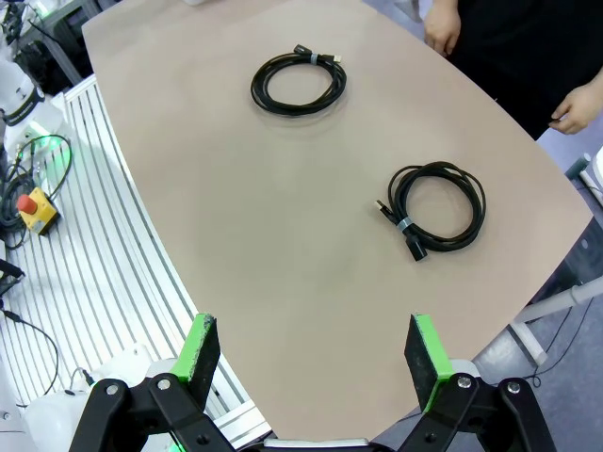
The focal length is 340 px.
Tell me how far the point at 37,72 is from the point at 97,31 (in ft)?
6.534

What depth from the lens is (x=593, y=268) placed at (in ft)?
2.892

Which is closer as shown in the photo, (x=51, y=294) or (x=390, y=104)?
(x=390, y=104)

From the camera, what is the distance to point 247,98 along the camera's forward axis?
0.536 m

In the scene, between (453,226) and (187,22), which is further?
(187,22)

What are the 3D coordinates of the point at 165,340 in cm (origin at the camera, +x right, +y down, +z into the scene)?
(-24.2, 18.8, 54.2)

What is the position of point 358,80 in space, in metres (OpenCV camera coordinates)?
(0.096, -0.265, 0.540)

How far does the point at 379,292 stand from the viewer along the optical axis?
1.344 ft

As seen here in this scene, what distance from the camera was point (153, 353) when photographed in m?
0.533

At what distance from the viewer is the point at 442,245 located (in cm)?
41.0

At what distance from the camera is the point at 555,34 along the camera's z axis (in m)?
0.436

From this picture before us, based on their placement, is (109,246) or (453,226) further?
(109,246)

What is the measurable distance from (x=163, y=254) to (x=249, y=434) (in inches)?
14.09

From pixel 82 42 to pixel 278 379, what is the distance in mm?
2752

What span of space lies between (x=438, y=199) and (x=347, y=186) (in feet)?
0.433

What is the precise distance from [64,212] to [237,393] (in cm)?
56.7

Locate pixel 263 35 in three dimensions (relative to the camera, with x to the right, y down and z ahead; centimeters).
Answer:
(-8.0, -40.2, 60.1)

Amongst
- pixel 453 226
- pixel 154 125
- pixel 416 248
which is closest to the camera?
pixel 416 248

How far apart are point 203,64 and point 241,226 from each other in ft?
1.180

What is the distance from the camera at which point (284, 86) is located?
541mm

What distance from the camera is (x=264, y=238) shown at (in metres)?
0.442

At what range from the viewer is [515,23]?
0.490m

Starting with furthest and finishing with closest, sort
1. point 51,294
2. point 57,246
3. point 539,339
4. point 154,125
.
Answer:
point 539,339 → point 57,246 → point 51,294 → point 154,125
